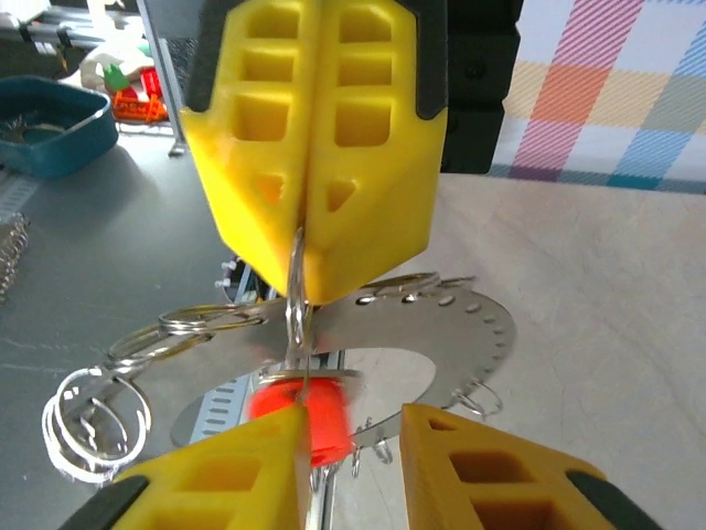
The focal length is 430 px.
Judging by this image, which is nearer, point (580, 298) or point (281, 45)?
point (281, 45)

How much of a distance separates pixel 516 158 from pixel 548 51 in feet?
0.582

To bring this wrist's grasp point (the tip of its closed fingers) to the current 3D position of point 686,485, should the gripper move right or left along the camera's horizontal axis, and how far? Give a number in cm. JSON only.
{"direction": "right", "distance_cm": 30.9}

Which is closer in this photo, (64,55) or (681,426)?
(681,426)

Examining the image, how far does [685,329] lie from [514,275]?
8.02 inches

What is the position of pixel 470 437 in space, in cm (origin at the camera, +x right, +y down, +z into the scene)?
(2.1, 2.9, 7.4)

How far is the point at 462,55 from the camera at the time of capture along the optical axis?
0.124m

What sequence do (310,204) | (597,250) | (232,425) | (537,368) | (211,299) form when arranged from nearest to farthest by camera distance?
(310,204)
(232,425)
(537,368)
(211,299)
(597,250)

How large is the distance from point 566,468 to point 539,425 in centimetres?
41.6

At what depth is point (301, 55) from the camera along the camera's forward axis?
8.3cm

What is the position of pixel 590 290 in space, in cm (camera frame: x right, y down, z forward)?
(30.9, 3.1, 54.8)

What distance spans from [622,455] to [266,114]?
479 mm

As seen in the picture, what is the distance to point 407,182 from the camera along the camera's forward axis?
77 millimetres

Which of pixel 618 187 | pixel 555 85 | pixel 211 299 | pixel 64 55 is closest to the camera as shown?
pixel 211 299

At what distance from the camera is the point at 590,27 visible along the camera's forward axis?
580mm

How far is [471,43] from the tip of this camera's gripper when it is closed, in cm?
10.8

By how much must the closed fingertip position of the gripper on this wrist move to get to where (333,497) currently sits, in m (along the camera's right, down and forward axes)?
(-0.014, 0.166, 0.283)

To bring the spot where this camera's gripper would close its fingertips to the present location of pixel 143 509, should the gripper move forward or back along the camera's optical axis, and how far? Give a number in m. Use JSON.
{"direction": "back", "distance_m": 0.036}

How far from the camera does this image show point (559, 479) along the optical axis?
0.061 m

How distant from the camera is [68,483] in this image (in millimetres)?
371

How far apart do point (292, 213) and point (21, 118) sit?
2.893 feet

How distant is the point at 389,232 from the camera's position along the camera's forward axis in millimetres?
80

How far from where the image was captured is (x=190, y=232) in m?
0.581

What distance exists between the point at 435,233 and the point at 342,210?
54.7 centimetres

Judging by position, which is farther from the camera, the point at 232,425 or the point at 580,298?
the point at 580,298

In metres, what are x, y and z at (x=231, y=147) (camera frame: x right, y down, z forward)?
(-0.021, -0.021, 0.078)

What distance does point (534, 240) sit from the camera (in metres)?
0.605
